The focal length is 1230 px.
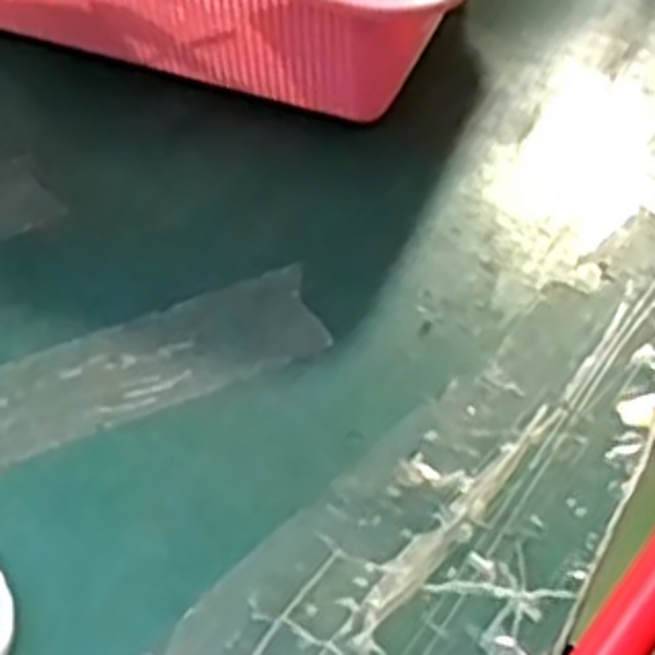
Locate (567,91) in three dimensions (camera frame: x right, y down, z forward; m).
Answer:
(0.108, -0.106, 0.552)

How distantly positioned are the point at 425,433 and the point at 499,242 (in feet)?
0.34

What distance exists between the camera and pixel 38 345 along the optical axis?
1.400 feet

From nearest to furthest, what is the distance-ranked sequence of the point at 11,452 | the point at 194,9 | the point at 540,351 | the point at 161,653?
the point at 161,653 → the point at 11,452 → the point at 540,351 → the point at 194,9

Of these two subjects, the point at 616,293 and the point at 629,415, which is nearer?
the point at 629,415

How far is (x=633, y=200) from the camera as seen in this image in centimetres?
49.7

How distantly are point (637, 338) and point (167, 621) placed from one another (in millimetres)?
199

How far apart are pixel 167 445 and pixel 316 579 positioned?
6.8 centimetres

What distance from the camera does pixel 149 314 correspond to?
442mm

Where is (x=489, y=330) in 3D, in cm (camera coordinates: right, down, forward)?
(5.8, 0.1, 44.4)

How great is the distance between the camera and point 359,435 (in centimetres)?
40.7

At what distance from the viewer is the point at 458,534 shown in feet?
1.25

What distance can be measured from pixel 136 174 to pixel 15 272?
76mm

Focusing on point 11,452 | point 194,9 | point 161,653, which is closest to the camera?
point 161,653

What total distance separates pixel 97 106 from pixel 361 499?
0.23 m

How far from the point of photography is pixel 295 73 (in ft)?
1.66

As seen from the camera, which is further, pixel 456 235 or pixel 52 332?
pixel 456 235

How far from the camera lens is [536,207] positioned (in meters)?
0.49

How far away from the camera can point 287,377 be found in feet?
1.39

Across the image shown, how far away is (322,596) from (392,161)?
0.21 metres

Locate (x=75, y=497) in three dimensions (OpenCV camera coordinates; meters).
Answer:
(-0.078, 0.052, 0.382)

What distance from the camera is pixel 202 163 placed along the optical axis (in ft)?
1.65

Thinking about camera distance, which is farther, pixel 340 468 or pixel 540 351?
pixel 540 351
